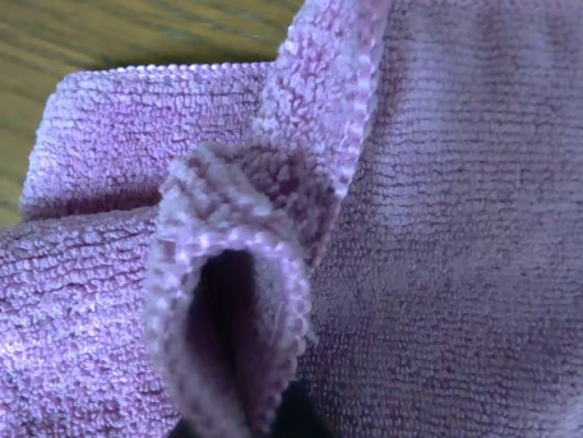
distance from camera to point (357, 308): 114 mm
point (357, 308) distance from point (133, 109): 88 mm
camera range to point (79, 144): 121 mm
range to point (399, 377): 112 mm
